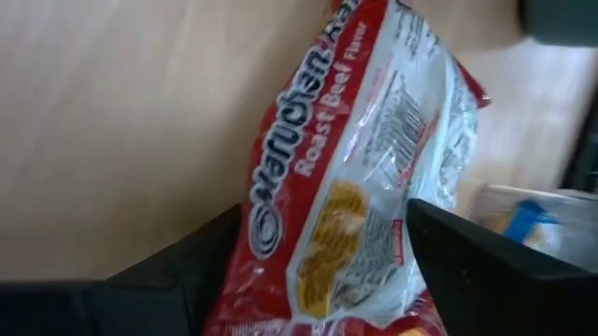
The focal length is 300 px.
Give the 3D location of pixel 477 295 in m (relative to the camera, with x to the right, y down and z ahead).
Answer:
(0.042, 0.030, 0.071)

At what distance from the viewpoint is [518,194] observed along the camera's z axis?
23.8 centimetres

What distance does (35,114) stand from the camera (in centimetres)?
6.4

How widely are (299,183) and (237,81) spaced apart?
3.7 centimetres

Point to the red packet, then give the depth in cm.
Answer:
(355, 177), 9.2 cm

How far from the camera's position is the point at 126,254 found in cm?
8.2

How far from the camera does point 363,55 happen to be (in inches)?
3.70

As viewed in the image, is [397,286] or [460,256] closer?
[460,256]

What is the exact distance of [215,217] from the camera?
0.322 feet

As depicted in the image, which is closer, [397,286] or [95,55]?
[95,55]

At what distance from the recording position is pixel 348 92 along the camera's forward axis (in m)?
0.091

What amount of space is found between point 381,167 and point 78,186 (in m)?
0.083

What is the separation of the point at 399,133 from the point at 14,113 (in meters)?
0.101

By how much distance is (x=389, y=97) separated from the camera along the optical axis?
0.098 metres

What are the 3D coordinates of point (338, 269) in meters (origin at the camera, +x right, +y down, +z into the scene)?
(0.012, 0.030, 0.091)

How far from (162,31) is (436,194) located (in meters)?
0.110

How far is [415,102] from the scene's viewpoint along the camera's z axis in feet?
0.353
